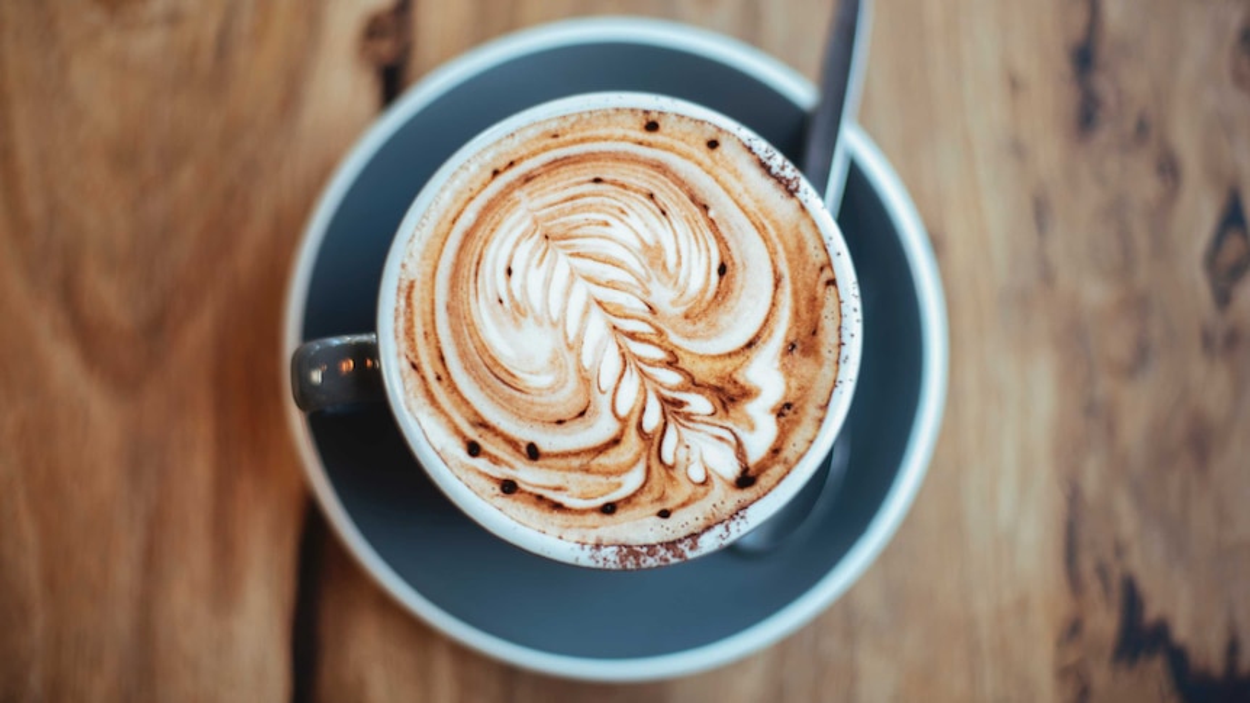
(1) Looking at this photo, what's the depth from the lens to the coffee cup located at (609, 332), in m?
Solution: 0.233
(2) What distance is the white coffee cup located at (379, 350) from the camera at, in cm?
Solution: 22.5
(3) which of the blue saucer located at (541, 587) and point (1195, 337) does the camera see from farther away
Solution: point (1195, 337)
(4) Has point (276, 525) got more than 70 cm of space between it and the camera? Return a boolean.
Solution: false
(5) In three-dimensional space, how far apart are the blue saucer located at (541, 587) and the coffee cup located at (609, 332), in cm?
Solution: 6.8
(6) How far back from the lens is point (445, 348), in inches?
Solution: 9.1
